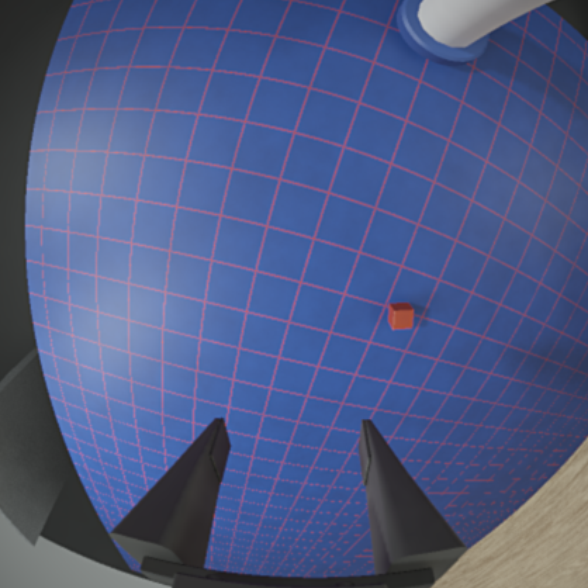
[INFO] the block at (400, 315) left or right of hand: Right
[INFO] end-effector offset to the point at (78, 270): Left by 0.269 m, then up by 0.029 m, then forward by 0.196 m
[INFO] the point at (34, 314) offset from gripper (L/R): Left by 0.380 m
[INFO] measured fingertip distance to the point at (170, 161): 0.270 m
